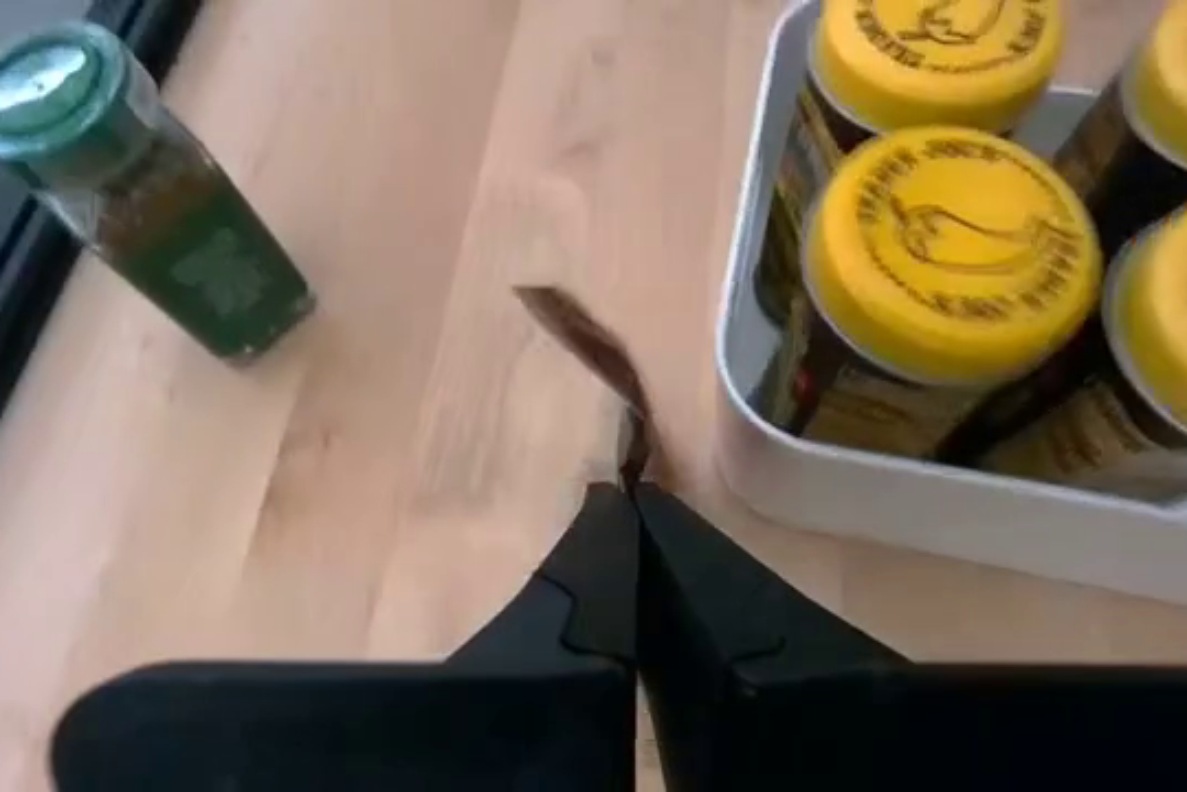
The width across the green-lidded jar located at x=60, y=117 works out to 3.9 cm.
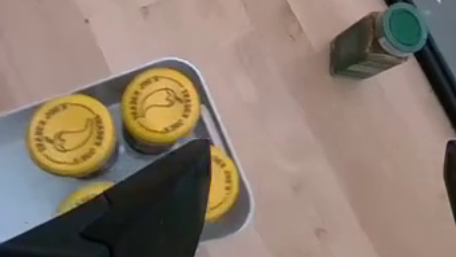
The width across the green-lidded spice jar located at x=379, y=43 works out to 5.2 cm.
